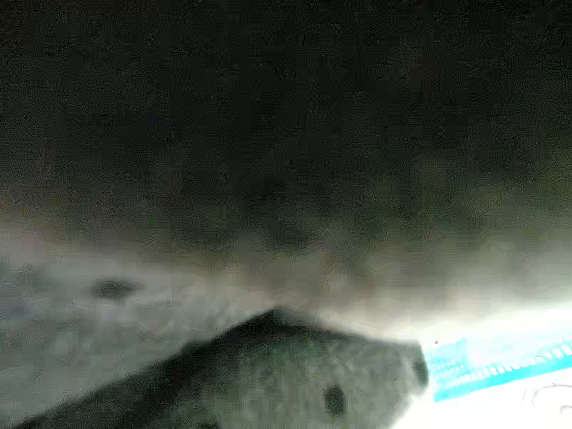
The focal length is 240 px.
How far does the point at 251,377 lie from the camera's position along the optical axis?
0.06 metres

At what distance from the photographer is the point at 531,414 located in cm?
48.8

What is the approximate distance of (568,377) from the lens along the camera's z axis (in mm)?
457

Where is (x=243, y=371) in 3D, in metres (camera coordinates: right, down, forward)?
(-0.010, 0.034, 0.055)

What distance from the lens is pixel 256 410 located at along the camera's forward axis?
0.152ft

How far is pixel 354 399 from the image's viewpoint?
0.05 meters

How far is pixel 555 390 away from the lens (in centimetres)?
46.7

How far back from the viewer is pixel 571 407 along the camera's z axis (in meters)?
0.45

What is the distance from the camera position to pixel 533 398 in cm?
48.8

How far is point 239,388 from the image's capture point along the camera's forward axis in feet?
0.17
